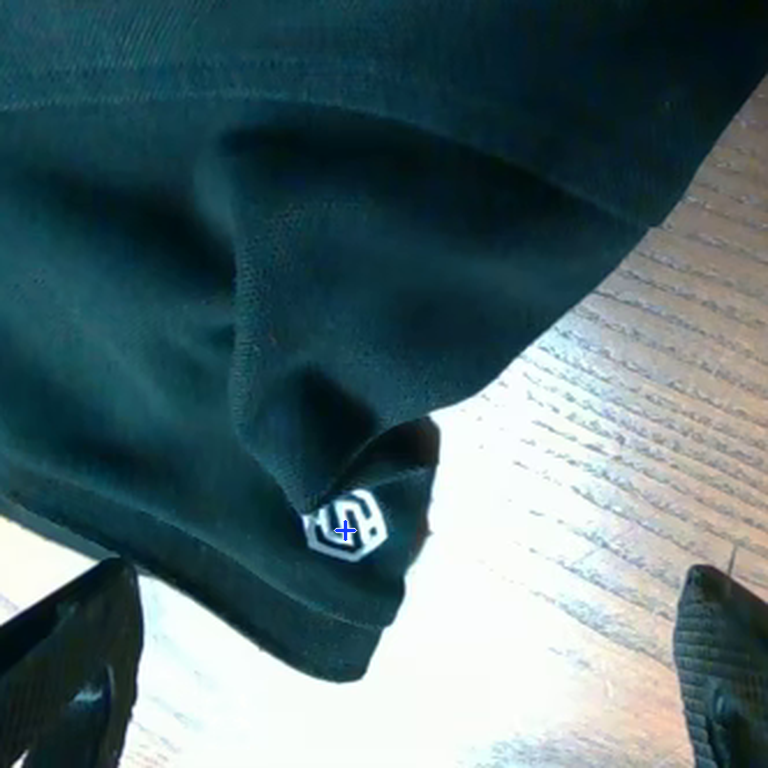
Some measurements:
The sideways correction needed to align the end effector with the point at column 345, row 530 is 1.4 centimetres to the left.
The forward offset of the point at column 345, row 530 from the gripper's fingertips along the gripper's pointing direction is 5.8 centimetres.
